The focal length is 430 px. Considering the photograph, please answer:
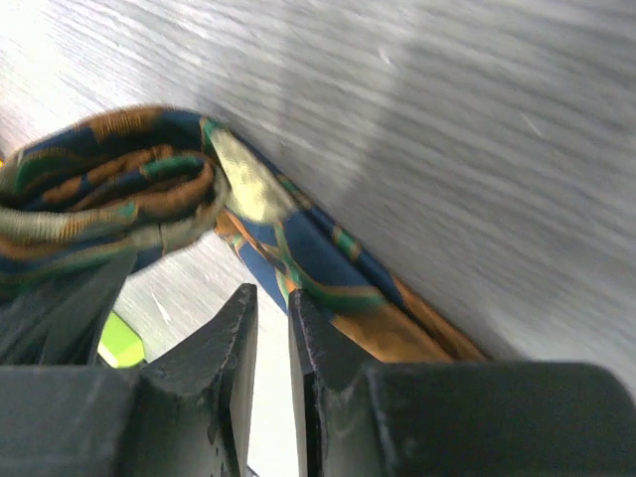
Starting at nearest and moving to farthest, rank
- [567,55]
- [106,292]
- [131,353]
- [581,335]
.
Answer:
1. [567,55]
2. [581,335]
3. [106,292]
4. [131,353]

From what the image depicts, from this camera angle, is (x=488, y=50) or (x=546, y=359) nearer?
(x=488, y=50)

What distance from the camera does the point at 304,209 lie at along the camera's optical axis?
13.3 centimetres

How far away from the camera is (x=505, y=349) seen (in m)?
0.117

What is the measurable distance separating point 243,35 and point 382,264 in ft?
0.252

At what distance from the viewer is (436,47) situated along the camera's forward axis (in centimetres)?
9.1

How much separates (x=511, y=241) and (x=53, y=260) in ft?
0.363

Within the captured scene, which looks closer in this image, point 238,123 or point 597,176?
point 597,176

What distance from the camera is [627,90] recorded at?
7.7 cm

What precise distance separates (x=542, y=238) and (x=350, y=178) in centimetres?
4.9

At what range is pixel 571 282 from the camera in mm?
98

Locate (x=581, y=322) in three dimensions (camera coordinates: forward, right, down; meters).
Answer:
(0.101, 0.058, 0.019)

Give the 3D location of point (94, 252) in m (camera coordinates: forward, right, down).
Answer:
(0.110, -0.060, 0.004)

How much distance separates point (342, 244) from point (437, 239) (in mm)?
29

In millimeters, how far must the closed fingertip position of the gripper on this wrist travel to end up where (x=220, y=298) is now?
67

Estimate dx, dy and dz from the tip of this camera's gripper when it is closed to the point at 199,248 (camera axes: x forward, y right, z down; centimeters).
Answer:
(4.8, -3.9, -1.5)

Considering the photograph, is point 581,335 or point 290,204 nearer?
point 581,335

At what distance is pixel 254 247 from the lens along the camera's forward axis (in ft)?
0.503

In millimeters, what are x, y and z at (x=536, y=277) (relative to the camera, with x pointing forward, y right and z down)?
(102, 49, 9)

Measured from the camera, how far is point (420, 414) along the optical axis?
3.3cm

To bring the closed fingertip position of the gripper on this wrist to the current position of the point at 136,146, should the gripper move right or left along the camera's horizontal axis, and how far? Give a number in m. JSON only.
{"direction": "left", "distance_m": 0.041}

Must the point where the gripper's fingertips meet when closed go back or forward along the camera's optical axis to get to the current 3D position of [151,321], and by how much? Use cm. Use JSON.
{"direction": "forward", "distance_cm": 13.9}

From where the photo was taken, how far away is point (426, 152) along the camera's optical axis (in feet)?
0.341

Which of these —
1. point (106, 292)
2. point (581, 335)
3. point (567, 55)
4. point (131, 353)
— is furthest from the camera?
point (131, 353)

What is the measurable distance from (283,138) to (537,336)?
3.39 inches

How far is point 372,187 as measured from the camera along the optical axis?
0.119 m
